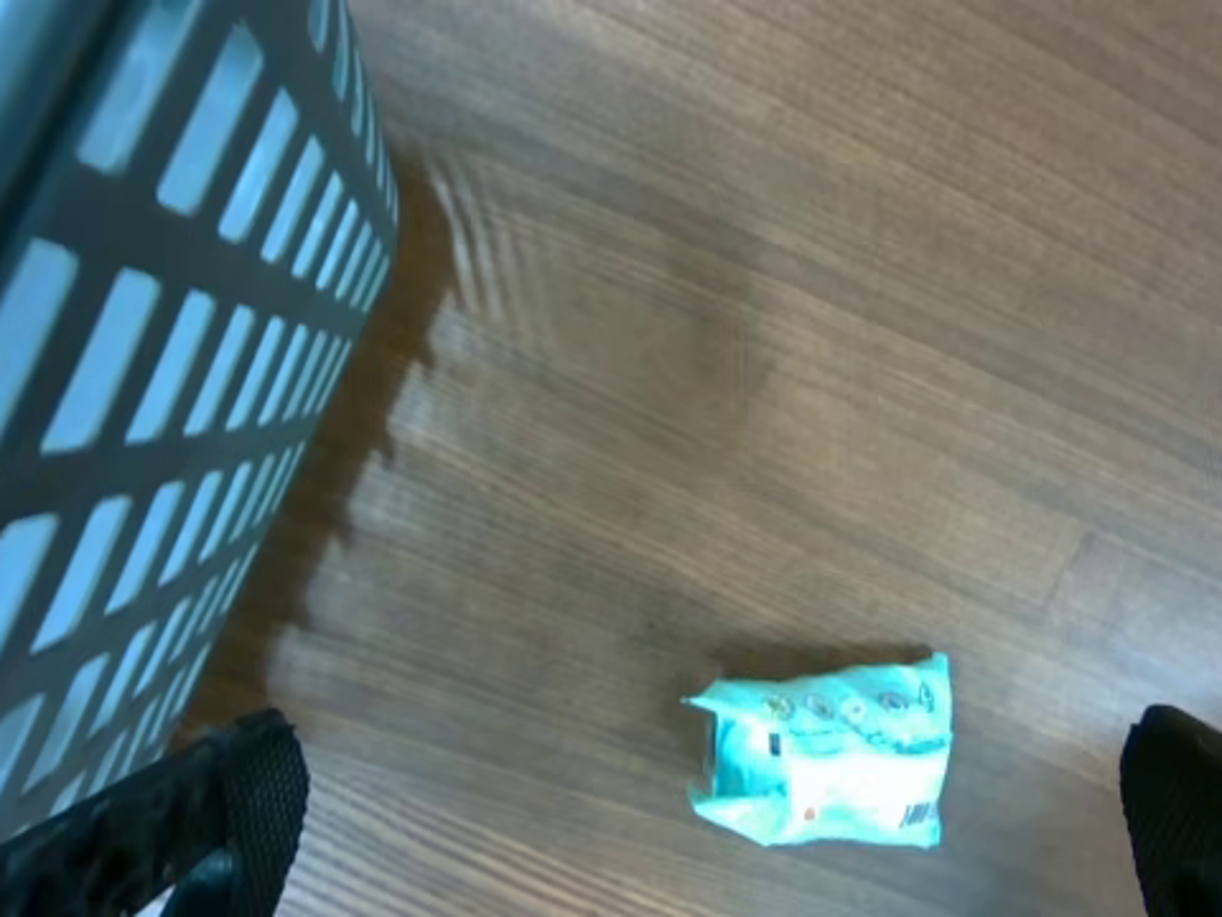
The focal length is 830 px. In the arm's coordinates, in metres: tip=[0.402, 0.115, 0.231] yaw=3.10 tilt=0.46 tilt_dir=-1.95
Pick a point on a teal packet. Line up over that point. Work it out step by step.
Teal packet: at (831, 742)
Going straight down, the gripper lands at: (618, 528)
Error right in the image ≈ 0.080 m
Error up in the image ≈ -0.080 m
Image right, in the arm's axes = (cos(yaw), sin(yaw)) = (cos(3.10), sin(3.10)) = (-0.999, 0.042)
Image up, in the arm's axes = (-sin(yaw), cos(yaw)) = (-0.042, -0.999)
Move = error right × image right + error up × image up = 0.080 × (-0.999, 0.042) + (-0.080) × (-0.042, -0.999) = (-0.077, 0.083) m
Target = tip + move = (0.402, 0.115) + (-0.077, 0.083) = (0.325, 0.198) m
Distance to move = √((-0.077)² + 0.083²) = 0.113 m
Lined up to begin with (within 0.02 m)? 0.113 ≥ 0.02, so no
